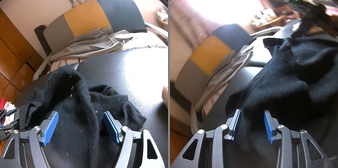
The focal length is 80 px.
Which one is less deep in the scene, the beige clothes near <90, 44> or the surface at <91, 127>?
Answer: The surface at <91, 127>
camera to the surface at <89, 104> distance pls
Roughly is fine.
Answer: About 131 mm
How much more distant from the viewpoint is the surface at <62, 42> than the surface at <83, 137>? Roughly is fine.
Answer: About 689 mm
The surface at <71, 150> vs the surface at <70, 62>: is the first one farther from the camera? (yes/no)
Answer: No
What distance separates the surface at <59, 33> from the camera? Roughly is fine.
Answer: About 741 mm
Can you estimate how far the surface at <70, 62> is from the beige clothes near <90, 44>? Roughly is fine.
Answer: About 234 mm
